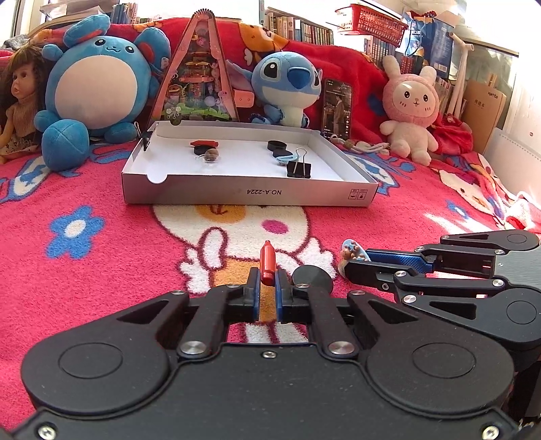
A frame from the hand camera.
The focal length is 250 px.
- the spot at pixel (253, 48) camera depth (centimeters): 47
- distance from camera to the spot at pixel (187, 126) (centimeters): 41
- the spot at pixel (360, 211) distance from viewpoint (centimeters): 31
